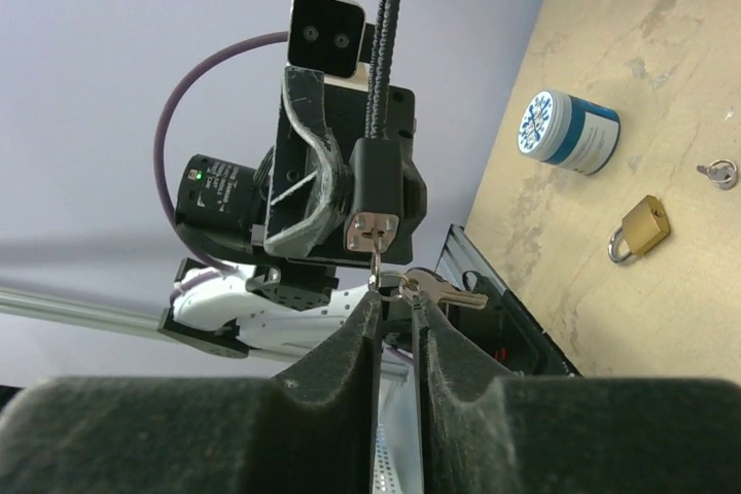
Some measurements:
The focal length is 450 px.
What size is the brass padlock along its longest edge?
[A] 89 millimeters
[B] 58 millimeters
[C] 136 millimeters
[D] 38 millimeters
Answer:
[B]
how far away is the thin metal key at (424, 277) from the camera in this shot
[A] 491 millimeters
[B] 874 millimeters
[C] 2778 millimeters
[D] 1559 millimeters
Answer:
[A]
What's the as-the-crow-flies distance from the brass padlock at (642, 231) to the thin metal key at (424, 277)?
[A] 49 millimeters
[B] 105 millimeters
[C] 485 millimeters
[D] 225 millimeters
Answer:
[D]
